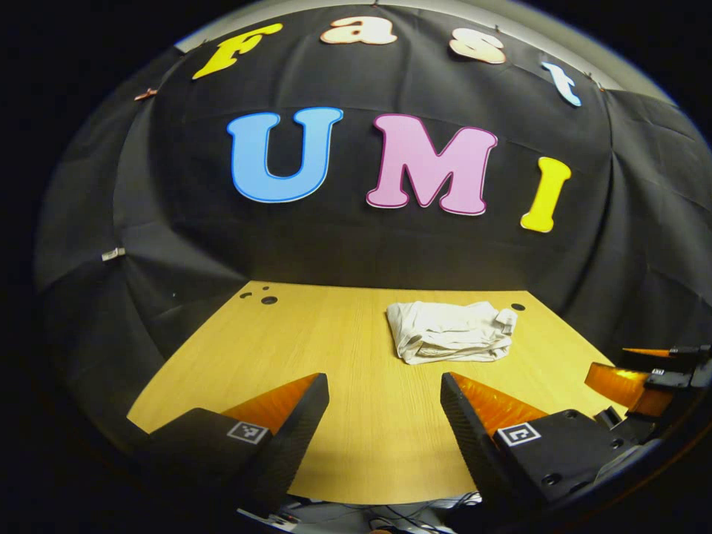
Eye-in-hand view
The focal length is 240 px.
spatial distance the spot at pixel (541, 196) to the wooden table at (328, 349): 80.1 centimeters
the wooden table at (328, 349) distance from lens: 50.6 centimeters
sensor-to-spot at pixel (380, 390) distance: 38.8 centimeters
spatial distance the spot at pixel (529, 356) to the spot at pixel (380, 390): 38.6 centimeters
